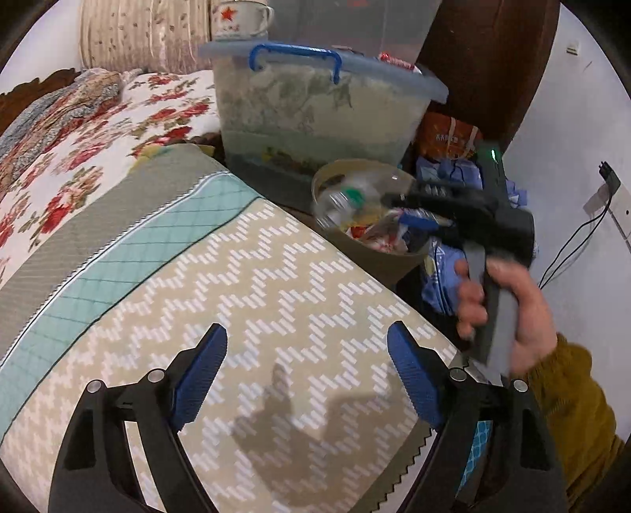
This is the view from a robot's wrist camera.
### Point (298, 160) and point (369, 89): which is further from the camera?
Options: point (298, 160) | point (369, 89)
point (298, 160)

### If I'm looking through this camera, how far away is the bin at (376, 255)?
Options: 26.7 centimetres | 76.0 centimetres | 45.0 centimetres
26.7 centimetres

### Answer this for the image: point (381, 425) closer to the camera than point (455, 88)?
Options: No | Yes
Yes

